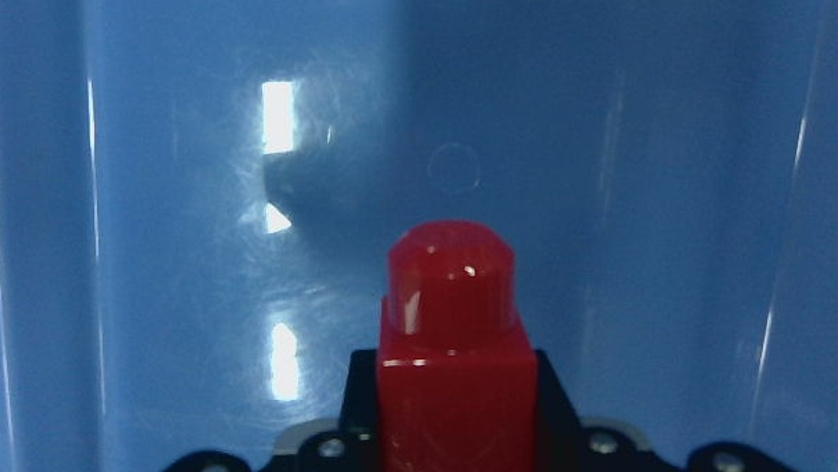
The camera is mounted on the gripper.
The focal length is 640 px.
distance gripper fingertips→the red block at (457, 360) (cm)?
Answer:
3.9 cm in a straight line.
